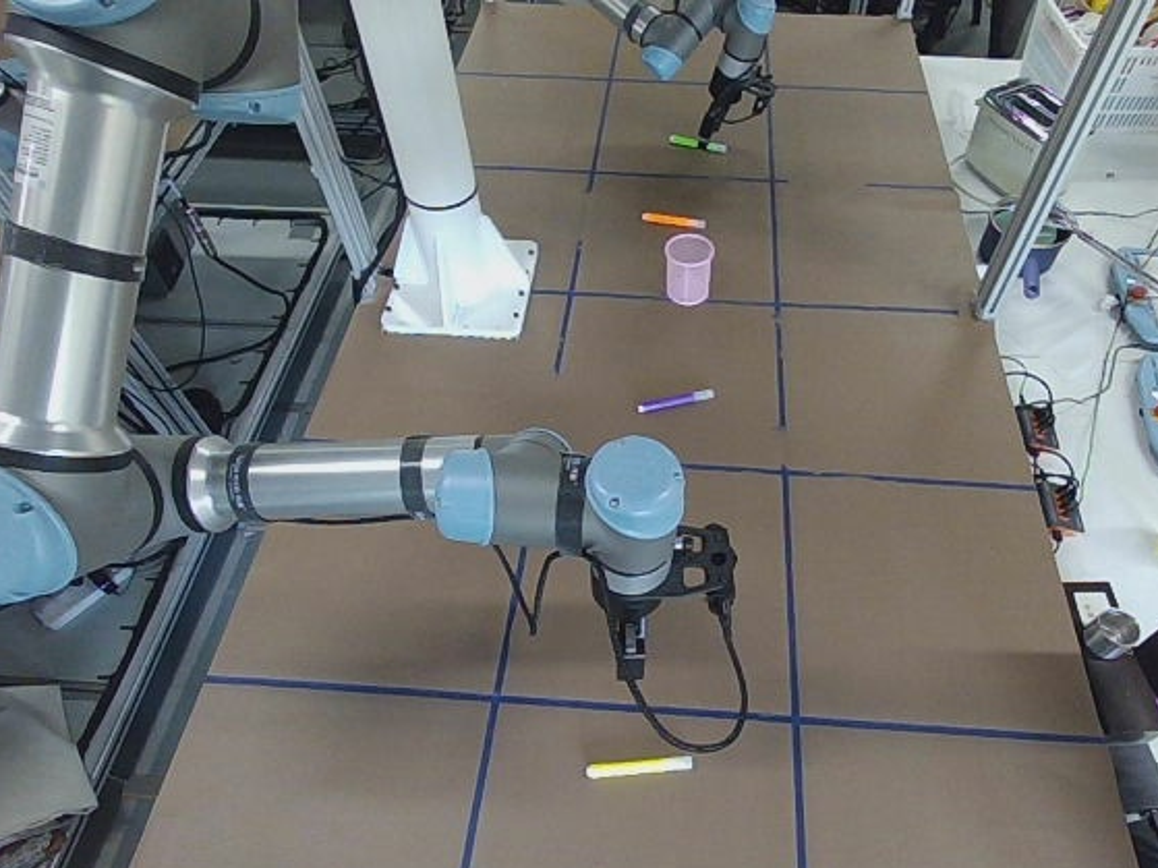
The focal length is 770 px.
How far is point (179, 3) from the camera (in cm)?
53.0
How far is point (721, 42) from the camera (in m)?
1.531
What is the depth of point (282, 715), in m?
1.009
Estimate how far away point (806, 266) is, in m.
1.535
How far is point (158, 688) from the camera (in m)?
1.875
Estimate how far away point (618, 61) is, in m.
1.993
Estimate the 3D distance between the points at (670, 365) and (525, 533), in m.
0.831
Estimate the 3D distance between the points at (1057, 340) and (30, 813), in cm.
226.9
